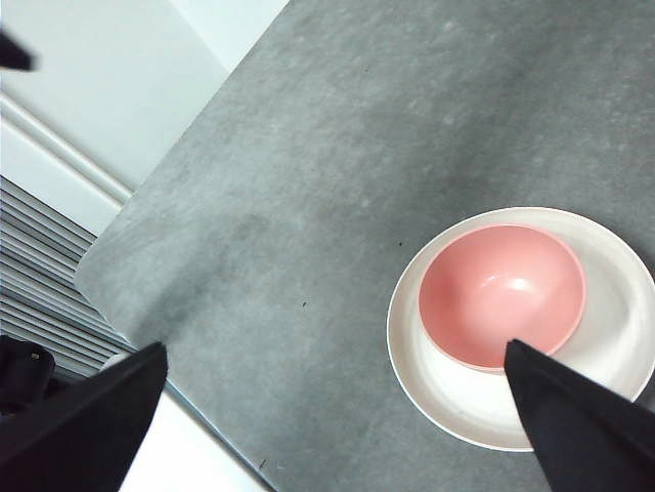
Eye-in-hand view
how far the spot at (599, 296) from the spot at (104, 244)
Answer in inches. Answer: They're about 28.9 in apart.
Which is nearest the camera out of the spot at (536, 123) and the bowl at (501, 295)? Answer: The bowl at (501, 295) is closer.
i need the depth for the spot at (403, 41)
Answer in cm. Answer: Close to 67.2 cm.
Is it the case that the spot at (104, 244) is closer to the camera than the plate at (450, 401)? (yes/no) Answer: No.
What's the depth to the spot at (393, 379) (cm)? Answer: 40.6 cm.
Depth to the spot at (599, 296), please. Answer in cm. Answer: Roughly 36.0 cm.
